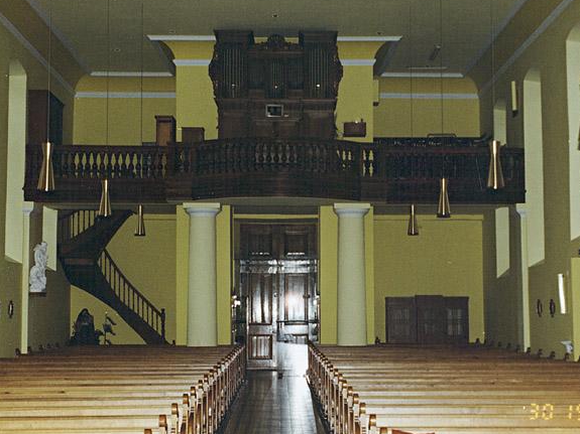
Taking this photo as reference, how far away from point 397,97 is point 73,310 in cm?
1039

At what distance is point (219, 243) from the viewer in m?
22.3

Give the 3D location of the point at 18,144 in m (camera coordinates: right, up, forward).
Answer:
(-5.65, 1.51, 20.36)

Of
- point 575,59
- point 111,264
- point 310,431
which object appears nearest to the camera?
point 310,431

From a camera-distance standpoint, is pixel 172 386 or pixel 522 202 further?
pixel 522 202

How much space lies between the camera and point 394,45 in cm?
2210

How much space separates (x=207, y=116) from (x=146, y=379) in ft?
36.9

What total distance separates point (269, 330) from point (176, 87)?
21.7 ft

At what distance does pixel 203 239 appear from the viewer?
2036 centimetres

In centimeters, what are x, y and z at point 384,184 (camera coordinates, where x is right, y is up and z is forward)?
(196, 67, 2000)

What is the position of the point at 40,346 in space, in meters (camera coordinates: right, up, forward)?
(-5.56, -2.90, 21.82)

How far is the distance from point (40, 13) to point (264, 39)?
16.7 ft

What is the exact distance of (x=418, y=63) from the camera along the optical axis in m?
23.9

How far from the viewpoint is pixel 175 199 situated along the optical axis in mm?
19962

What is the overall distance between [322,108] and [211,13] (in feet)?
10.3

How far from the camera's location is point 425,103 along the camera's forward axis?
26.3 metres

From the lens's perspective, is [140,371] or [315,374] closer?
[140,371]

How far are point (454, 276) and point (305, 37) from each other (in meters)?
8.50

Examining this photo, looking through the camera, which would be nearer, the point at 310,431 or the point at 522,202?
the point at 310,431

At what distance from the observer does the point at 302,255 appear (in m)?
25.8

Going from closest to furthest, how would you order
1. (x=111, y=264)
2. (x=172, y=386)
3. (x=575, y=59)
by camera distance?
(x=172, y=386)
(x=575, y=59)
(x=111, y=264)

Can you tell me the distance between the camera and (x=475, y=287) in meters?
26.0

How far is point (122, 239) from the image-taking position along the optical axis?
86.6 feet
